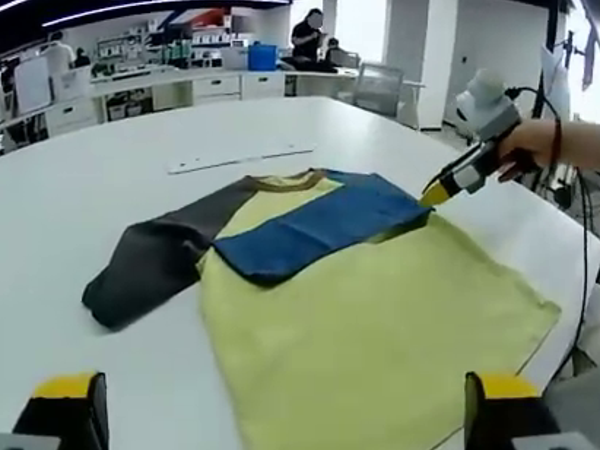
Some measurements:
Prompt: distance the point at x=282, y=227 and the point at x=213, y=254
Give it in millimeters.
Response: 91

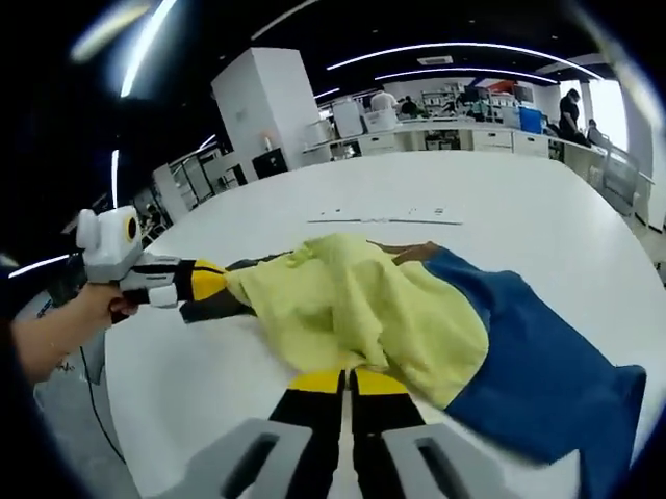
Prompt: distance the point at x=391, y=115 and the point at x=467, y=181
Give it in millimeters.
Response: 2019

